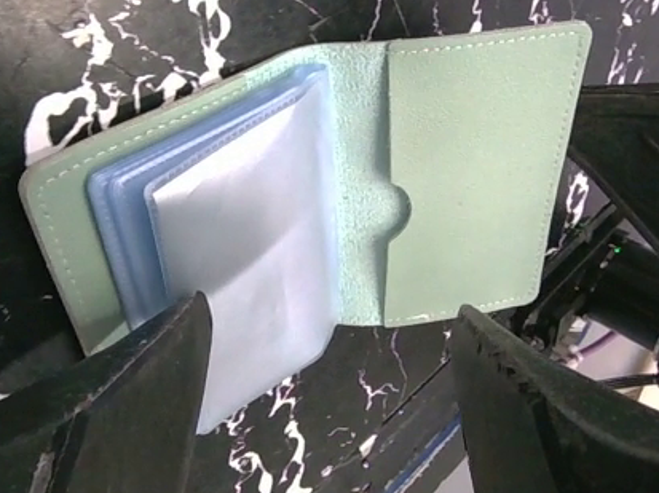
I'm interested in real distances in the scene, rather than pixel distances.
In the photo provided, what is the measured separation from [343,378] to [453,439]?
164 mm

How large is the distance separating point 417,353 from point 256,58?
0.184 m

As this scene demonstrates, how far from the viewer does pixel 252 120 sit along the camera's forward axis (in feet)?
0.480

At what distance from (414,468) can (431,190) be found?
0.233 m

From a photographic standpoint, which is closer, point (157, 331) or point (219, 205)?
point (157, 331)

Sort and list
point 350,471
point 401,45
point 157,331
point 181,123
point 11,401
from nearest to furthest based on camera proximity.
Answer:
point 11,401, point 157,331, point 181,123, point 401,45, point 350,471

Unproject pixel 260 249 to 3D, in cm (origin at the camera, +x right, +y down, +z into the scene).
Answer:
(-1.8, 0.1, 16.5)

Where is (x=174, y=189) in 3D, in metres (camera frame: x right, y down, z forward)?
(-0.033, -0.012, 0.136)

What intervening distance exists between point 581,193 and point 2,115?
0.328 m

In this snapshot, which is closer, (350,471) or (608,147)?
(608,147)

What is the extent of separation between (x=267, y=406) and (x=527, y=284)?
0.102 m

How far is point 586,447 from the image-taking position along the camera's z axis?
69 mm

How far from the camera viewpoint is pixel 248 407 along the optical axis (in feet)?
0.719

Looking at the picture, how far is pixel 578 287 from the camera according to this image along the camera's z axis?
416 millimetres

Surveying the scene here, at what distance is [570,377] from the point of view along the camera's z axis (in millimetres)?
97

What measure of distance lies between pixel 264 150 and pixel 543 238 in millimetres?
104

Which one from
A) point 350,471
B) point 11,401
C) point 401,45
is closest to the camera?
point 11,401

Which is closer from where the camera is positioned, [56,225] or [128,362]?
[128,362]

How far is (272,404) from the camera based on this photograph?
0.750 ft

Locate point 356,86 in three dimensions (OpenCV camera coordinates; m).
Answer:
(0.007, -0.043, 0.167)

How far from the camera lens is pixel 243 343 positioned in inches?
6.93

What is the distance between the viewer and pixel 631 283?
0.403m

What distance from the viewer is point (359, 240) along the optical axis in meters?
0.197
